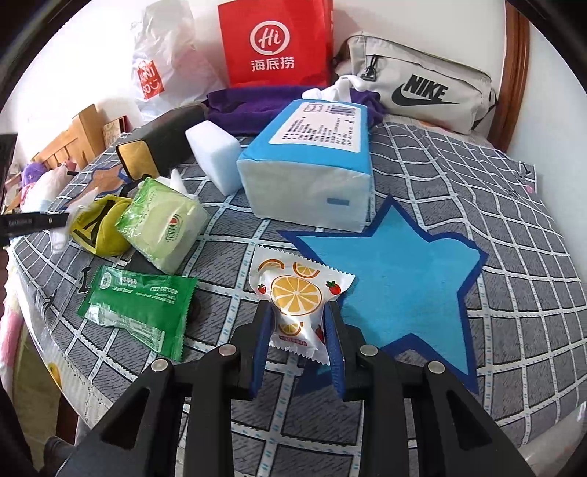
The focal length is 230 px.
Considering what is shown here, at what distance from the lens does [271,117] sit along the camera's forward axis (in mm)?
257

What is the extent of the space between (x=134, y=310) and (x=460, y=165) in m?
0.401

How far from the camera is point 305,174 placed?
137mm

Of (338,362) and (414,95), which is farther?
(414,95)

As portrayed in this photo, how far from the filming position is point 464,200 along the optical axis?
0.177m

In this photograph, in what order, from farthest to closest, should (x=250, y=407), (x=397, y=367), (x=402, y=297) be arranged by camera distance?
(x=402, y=297)
(x=250, y=407)
(x=397, y=367)

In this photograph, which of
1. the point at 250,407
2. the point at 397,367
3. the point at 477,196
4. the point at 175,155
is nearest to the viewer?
the point at 397,367

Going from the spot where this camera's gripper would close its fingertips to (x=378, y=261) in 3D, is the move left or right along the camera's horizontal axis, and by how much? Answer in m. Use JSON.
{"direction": "right", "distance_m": 0.053}

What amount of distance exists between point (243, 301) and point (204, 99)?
1.638 feet

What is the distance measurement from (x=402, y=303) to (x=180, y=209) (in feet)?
0.512

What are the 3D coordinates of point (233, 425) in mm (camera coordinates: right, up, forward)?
(-33, -89, 86)

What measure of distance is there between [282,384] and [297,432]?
0.028m

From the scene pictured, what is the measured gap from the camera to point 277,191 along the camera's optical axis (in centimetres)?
15.3

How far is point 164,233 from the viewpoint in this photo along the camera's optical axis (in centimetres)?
13.1

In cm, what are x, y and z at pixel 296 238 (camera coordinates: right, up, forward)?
(-0.1, 0.8, 16.0)

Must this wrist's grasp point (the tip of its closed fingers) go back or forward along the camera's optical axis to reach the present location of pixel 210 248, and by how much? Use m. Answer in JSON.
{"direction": "forward", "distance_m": 0.030}

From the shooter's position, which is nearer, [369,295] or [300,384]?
[300,384]

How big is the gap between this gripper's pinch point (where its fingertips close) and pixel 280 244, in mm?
50

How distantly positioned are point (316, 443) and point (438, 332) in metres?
0.092

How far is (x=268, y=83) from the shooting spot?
39.3 centimetres

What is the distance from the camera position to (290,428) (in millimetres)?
85

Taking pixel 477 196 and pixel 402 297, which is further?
pixel 477 196

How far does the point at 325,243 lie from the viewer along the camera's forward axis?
156mm

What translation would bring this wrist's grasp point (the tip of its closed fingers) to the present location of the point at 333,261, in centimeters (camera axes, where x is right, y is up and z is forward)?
(2.2, 2.9, 1.8)

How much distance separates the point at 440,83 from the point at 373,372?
0.499m

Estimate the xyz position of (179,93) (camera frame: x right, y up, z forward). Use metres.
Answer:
(-0.268, 0.354, 0.367)

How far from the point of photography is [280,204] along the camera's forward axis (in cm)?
16.2
